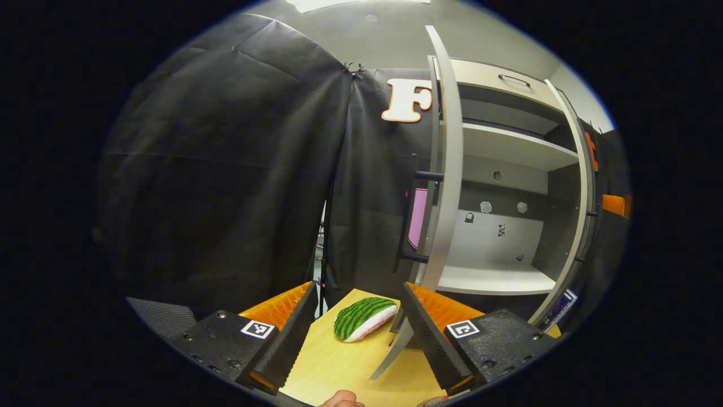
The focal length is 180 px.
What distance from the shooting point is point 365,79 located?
0.73 metres

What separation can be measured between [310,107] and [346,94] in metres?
0.31

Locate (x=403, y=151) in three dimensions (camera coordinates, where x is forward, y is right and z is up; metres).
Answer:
(0.671, 0.167, 0.248)

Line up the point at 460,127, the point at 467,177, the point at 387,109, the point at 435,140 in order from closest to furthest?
the point at 460,127 → the point at 435,140 → the point at 467,177 → the point at 387,109

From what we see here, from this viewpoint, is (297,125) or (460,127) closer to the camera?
(460,127)

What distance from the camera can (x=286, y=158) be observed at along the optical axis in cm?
49.1

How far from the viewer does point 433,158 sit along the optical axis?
327 mm

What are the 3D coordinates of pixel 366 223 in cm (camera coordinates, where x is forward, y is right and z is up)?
(75.4, 2.3, -8.2)

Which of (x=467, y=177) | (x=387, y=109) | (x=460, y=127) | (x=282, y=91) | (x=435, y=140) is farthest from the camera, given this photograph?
(x=387, y=109)

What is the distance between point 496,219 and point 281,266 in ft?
2.54

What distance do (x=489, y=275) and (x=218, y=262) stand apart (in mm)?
748

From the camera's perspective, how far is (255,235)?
43.5 cm

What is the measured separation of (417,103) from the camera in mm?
621

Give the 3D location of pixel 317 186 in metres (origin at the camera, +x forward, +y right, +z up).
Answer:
(0.646, -0.160, 0.082)

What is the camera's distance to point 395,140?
68.2cm

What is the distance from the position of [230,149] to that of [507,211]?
87.3cm

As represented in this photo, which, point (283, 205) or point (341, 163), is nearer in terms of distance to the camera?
point (283, 205)

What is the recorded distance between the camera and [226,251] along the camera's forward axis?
1.180 ft

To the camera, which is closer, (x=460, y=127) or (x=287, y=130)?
(x=460, y=127)

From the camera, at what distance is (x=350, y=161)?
0.74m

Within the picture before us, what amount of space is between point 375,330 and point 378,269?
0.31 m

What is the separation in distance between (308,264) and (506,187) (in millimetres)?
834

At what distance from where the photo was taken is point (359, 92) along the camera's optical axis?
73.8cm
